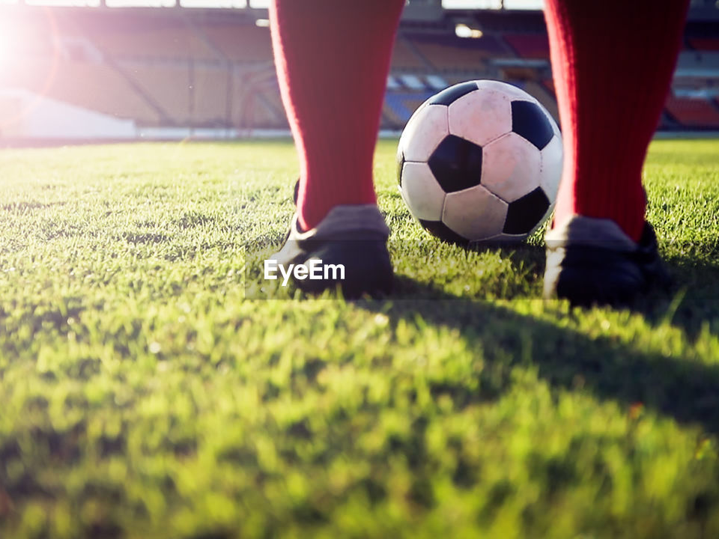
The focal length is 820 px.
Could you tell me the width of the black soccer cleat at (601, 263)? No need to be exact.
around 9 centimeters
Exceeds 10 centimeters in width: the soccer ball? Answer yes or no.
yes
